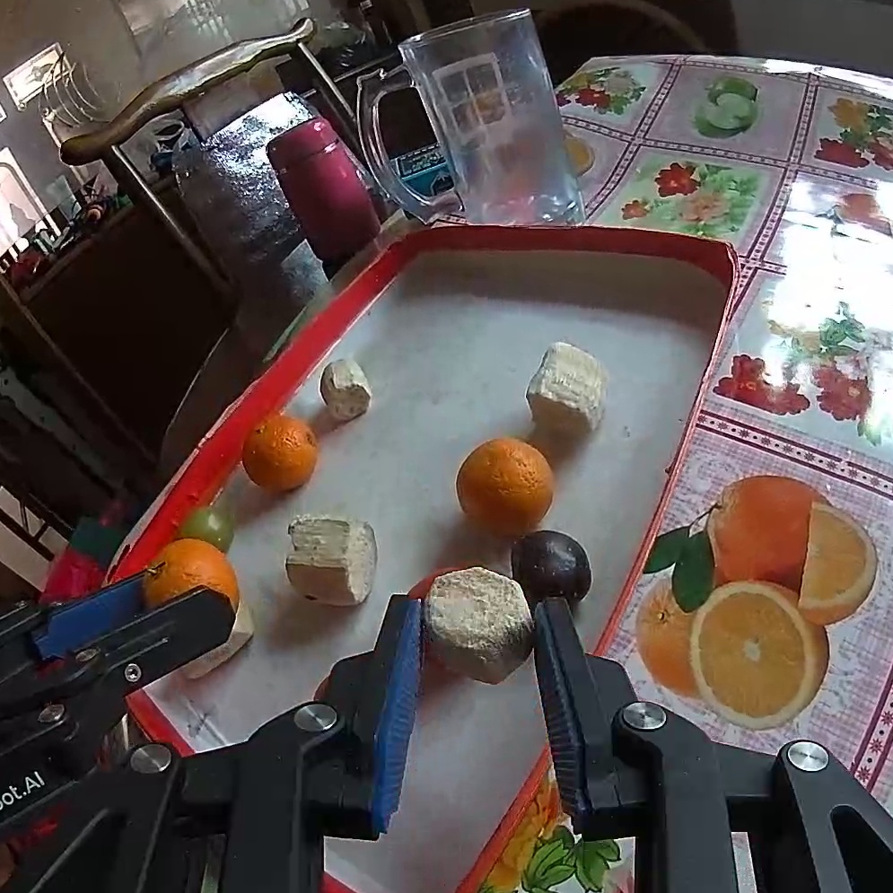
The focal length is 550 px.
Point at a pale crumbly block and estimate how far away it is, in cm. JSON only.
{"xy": [480, 634], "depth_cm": 11.4}
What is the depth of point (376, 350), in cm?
30.2
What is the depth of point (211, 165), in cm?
57.0
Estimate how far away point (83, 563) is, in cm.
57.3
